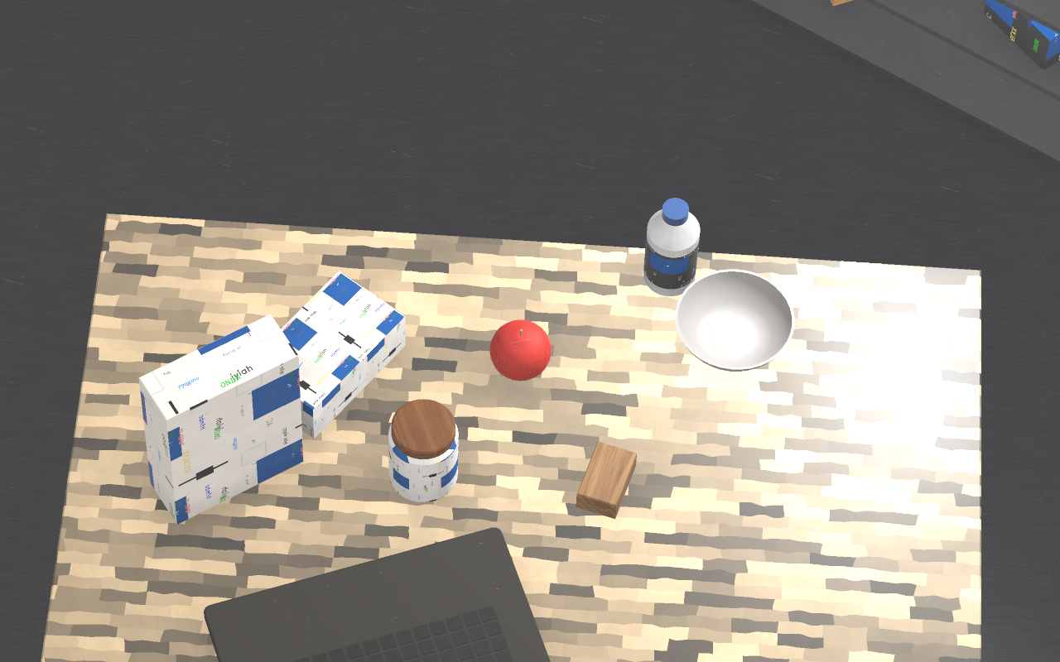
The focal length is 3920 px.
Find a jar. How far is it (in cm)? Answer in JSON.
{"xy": [423, 451], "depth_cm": 426.6}
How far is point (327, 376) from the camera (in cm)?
436.6
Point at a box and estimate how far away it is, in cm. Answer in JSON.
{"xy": [340, 347], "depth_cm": 438.8}
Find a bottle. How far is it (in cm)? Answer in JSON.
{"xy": [672, 249], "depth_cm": 443.2}
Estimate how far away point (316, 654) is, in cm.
423.4
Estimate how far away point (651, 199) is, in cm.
532.2
